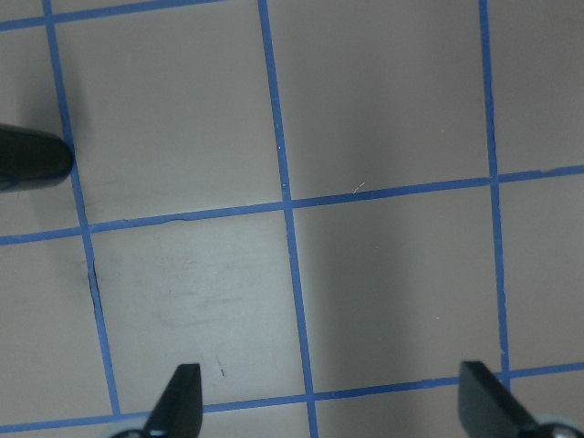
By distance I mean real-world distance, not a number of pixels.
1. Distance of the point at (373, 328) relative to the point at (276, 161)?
around 23.1cm
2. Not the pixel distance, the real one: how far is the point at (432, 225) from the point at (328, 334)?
around 17.9cm
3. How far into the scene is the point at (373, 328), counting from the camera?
around 50.8cm
